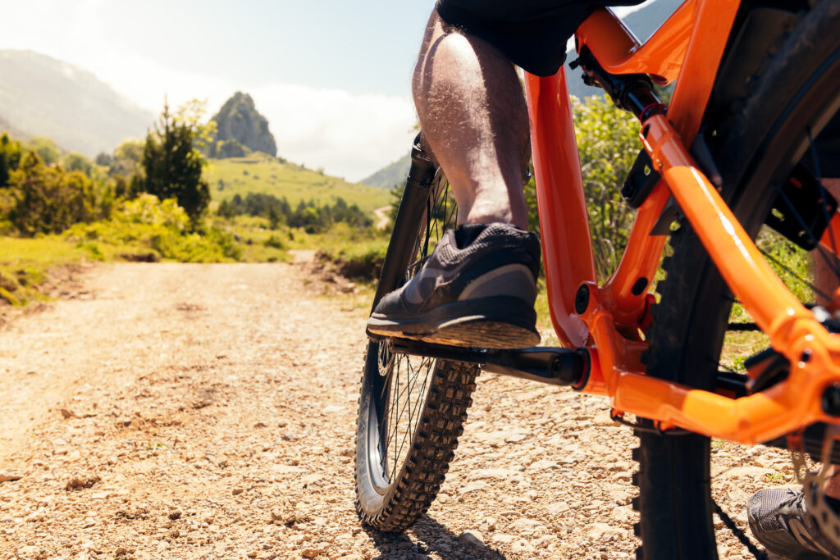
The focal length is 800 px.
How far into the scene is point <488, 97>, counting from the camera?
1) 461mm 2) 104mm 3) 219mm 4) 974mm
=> 4
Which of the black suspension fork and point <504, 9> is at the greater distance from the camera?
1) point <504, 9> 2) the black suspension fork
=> 2
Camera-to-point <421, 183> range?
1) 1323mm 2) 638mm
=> 1
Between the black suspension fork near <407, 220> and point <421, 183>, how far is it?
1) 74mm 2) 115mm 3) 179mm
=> 1
